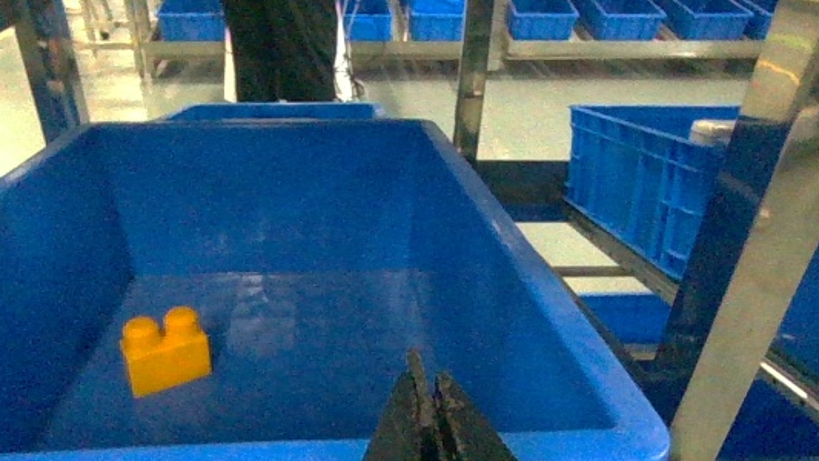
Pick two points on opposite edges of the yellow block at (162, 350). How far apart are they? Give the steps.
True size ≈ 6.2 cm
Endpoints: (125, 360), (206, 339)
Size in pixels = √((206 − 125)² + (360 − 339)²) = 84 px
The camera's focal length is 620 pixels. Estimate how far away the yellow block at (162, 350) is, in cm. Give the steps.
Depth = focal length × true size ÷ size in pixels = 620 × 6.2 ÷ 84 = 45.8 cm
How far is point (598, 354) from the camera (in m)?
0.256
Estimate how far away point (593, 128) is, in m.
0.969
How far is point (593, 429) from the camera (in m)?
0.215
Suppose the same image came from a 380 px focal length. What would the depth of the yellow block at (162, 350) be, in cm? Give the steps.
Depth = focal length × true size ÷ size in pixels = 380 × 6.2 ÷ 84 = 28.0 cm
